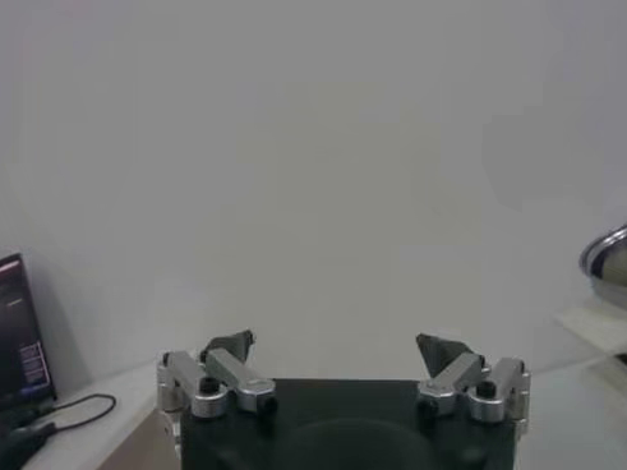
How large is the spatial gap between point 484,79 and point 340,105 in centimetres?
21.6

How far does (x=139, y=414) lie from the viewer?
526mm

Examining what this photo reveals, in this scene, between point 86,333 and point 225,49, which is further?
point 86,333

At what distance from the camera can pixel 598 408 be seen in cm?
50.9

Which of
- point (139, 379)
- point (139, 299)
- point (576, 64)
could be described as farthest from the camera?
point (139, 299)

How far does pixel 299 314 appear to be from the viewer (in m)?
0.699

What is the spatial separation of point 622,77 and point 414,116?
29.2 cm

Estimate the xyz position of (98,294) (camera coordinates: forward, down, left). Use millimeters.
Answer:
(754, 107, 385)

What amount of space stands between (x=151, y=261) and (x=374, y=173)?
40.9 centimetres

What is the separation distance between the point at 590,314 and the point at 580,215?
329mm

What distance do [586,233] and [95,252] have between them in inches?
31.67

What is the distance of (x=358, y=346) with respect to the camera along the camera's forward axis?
2.262 ft

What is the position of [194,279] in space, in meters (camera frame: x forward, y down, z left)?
(0.722, 0.076, 0.203)

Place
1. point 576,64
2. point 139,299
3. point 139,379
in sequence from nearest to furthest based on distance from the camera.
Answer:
point 576,64, point 139,379, point 139,299

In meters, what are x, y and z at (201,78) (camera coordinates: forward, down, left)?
(0.685, -0.252, 0.182)

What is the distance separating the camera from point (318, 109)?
2.167 feet

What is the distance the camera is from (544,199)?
62.1 cm

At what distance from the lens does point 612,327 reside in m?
0.315

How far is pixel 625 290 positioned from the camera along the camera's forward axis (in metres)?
0.320

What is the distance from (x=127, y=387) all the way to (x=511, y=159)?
2.237ft

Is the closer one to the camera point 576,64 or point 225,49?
point 576,64

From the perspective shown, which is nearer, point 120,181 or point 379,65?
point 379,65

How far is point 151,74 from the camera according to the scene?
27.50 inches
